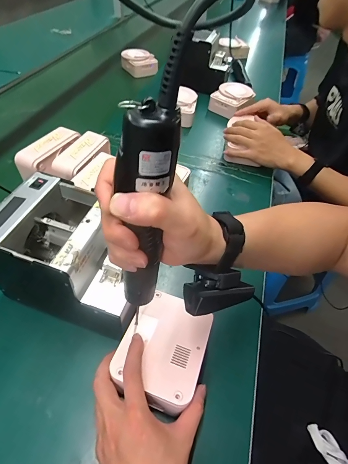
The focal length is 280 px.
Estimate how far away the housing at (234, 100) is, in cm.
84.7
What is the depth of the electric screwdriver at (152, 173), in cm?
23.0
